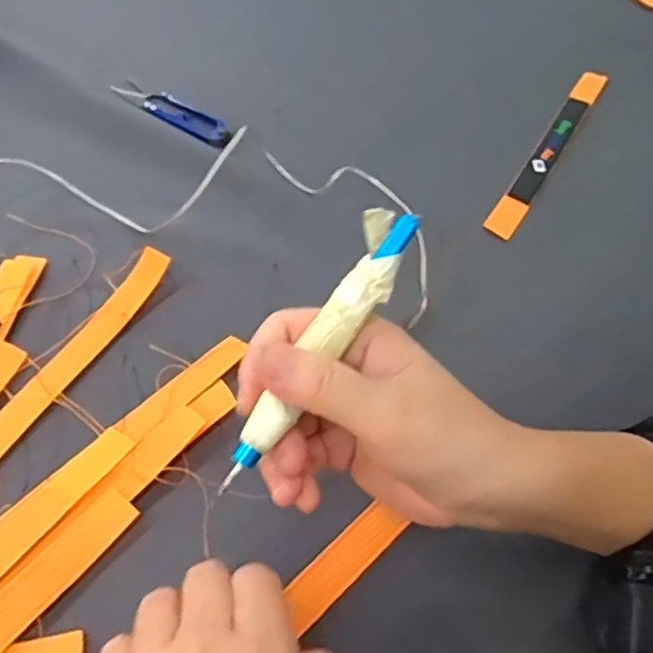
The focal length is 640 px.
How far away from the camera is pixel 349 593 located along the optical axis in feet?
0.997

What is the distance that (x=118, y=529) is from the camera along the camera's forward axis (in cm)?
31.4

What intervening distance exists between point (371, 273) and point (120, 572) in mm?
189

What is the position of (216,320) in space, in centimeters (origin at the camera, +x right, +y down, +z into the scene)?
(-6.9, -0.4, 40.2)

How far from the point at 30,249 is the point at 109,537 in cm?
21.1

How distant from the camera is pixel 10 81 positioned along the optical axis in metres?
0.522

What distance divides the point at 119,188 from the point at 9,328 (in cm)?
13.1

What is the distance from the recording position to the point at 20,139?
48.7cm

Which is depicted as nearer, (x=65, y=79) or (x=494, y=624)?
(x=494, y=624)

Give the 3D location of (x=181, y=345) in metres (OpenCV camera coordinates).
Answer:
(-0.089, 0.012, 0.389)

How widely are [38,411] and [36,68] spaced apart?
32.5 centimetres

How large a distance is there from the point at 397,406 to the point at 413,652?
134mm

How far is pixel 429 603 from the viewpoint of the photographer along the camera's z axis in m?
0.305

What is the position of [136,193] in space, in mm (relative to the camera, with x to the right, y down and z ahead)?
(-134, -94, 451)

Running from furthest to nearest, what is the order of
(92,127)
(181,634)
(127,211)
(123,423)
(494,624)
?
(92,127) → (127,211) → (123,423) → (494,624) → (181,634)

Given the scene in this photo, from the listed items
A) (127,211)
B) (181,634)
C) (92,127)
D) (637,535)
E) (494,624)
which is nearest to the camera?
(181,634)

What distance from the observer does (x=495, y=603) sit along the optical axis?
0.306m

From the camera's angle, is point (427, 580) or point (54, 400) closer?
point (427, 580)

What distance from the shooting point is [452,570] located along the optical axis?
0.312 metres

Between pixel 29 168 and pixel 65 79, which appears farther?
pixel 65 79

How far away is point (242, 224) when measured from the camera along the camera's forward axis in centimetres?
44.1

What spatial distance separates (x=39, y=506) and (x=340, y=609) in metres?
0.158

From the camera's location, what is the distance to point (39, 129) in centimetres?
49.2
